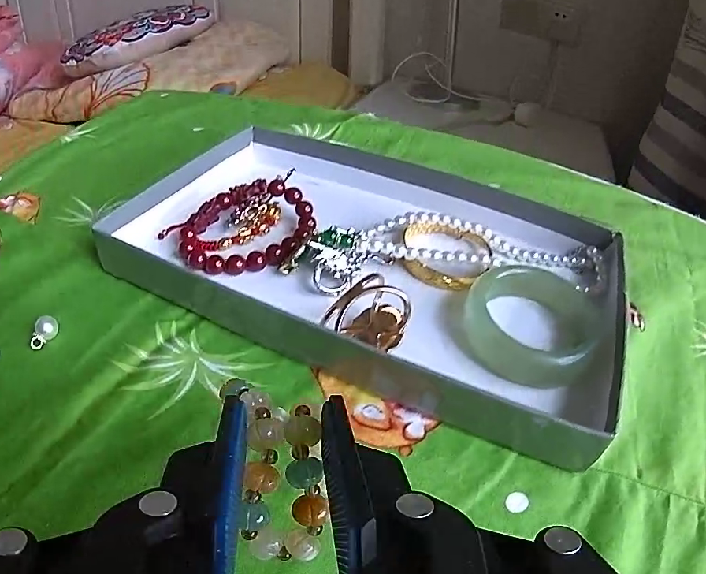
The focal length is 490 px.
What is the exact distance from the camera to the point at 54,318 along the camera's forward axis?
0.245 m

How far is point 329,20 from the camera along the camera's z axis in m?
1.036

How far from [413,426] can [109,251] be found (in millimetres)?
196

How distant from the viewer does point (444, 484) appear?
19.3cm

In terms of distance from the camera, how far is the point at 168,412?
208 mm

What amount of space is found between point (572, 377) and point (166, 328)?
8.43 inches

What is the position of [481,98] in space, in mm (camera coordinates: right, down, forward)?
(294, -412, 997)

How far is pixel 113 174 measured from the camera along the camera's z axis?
375 millimetres

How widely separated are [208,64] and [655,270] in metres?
0.907

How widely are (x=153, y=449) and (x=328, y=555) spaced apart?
0.294 feet

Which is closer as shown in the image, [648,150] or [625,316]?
[625,316]

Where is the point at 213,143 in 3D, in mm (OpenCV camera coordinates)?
(-123, -131, 416)

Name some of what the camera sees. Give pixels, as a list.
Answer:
- pale jade bangle [534, 329]
- pearl strand [427, 219]

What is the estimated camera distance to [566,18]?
86.6 centimetres

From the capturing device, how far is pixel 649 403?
0.748 ft

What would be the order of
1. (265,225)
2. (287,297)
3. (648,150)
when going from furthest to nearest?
(648,150), (265,225), (287,297)

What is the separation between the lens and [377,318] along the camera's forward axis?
0.245 metres

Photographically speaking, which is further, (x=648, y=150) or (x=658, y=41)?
(x=658, y=41)
